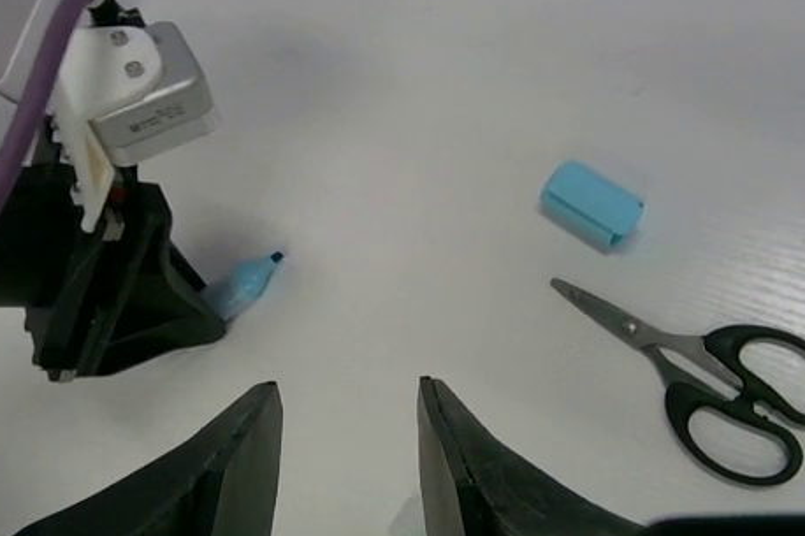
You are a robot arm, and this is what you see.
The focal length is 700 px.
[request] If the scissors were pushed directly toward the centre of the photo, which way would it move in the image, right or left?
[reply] left
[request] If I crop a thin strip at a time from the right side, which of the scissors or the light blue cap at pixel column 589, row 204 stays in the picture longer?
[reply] the light blue cap
